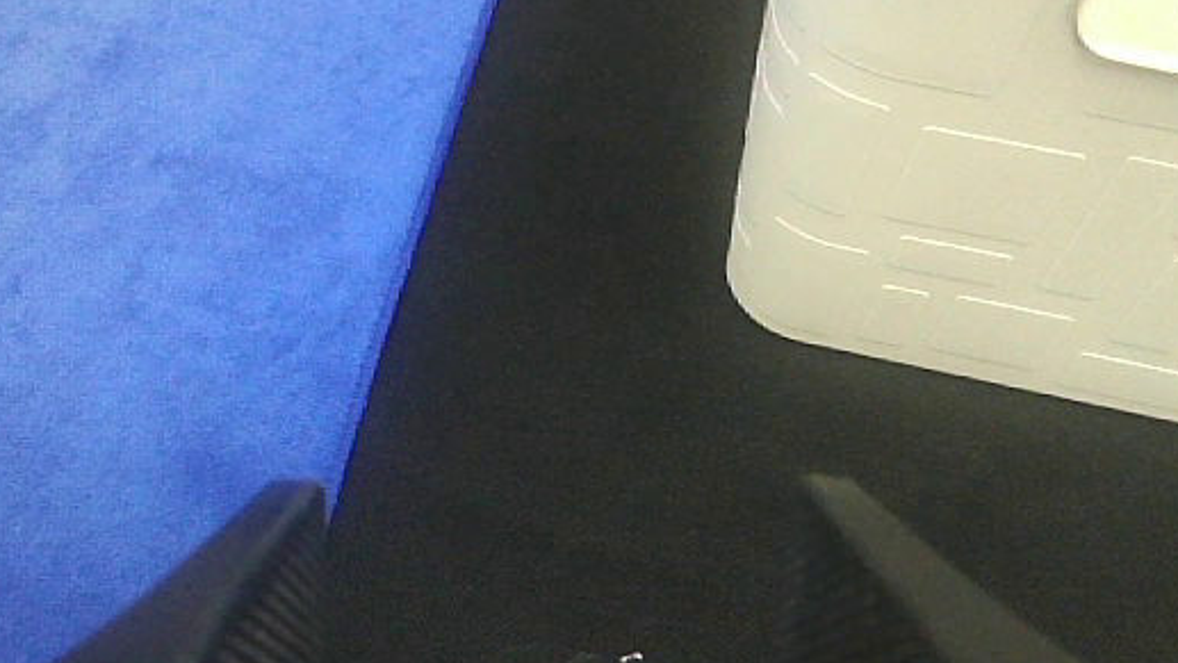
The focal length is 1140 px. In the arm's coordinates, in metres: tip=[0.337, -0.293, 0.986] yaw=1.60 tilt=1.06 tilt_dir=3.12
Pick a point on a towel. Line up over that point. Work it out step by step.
Towel: at (119, 144)
Spot straight below the gripper: below the picture
Offset right in the picture ≈ -0.154 m
Offset up in the picture ≈ 0.297 m
Picture right, in the arm's axes = (cos(yaw), sin(yaw)) = (cos(1.60), sin(1.60)) = (-0.029, 1.000)
Picture up, in the arm's axes = (-sin(yaw), cos(yaw)) = (-1.000, -0.029)
Move = offset right × picture right + offset up × picture up = -0.154 × (-0.029, 1.000) + 0.297 × (-1.000, -0.029) = (-0.293, -0.163) m
Target = tip + move = (0.337, -0.293) + (-0.293, -0.163) = (0.044, -0.456) m
Distance to move = √((-0.293)² + (-0.163)²) = 0.335 m
Lined up before moving (within 0.02 m)? 0.335 ≥ 0.02, so no
